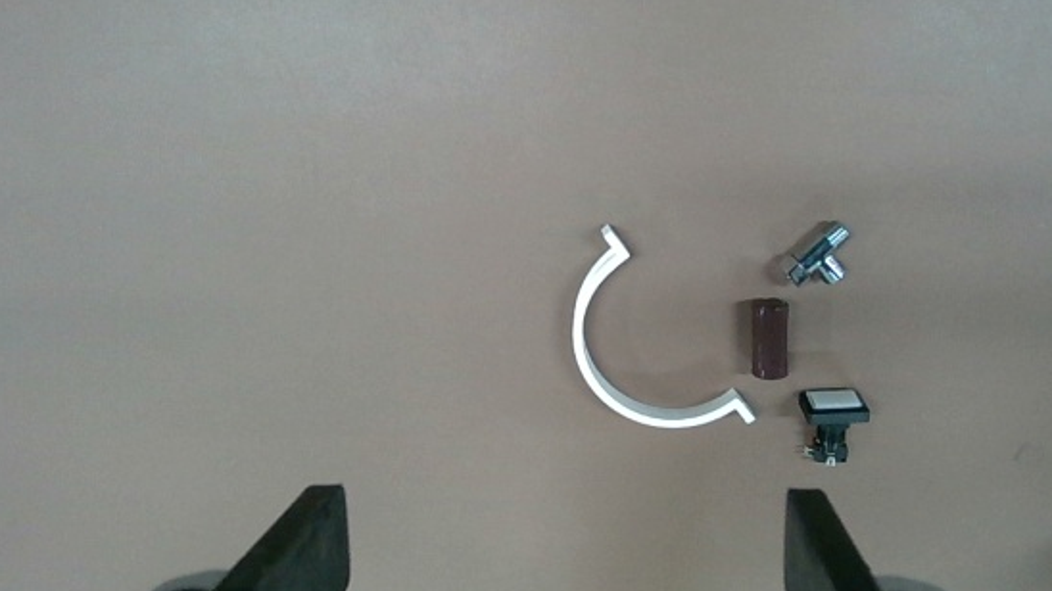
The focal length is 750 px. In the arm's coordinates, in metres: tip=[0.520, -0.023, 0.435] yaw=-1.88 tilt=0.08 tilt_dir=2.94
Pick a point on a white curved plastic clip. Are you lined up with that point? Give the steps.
White curved plastic clip: pixel (617, 252)
Spot straight below the gripper: (595, 235)
Offset right in the image ≈ 0.017 m
Offset up in the image ≈ -0.011 m
Image right, in the arm's axes = (cos(yaw), sin(yaw)) = (cos(-1.88), sin(-1.88)) = (-0.304, -0.953)
Image up, in the arm's axes = (-sin(yaw), cos(yaw)) = (0.953, -0.304)
Move = offset right * image right + offset up * image up = 0.017 * (-0.304, -0.953) + (-0.011) * (0.953, -0.304) = (-0.016, -0.013) m
Target = tip + move = (0.520, -0.023) + (-0.016, -0.013) = (0.504, -0.036) m
Distance to move = sqrt((-0.016)^2 + (-0.013)^2) = 0.021 m
Lined up (within 0.02 m)? 0.021 >= 0.02, so no
